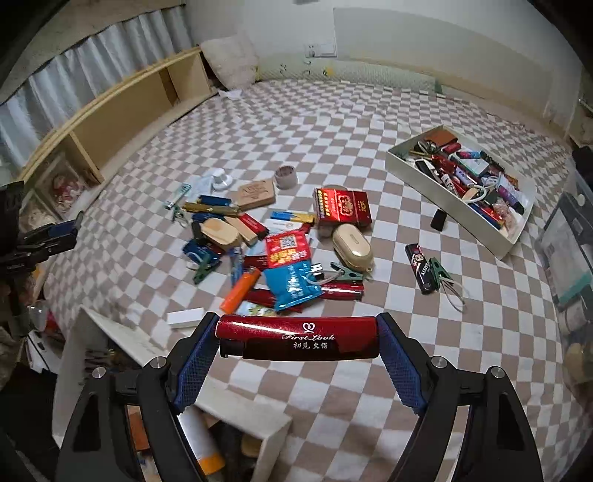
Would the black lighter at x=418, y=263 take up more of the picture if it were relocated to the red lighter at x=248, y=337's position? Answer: yes
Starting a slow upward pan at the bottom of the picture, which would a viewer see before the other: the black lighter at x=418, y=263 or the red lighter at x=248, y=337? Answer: the red lighter
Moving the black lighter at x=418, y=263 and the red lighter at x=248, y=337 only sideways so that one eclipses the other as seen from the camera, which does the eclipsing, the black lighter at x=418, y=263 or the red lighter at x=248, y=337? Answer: the red lighter
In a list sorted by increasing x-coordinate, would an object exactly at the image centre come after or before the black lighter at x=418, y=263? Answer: before
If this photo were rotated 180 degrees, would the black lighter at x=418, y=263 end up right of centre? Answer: no
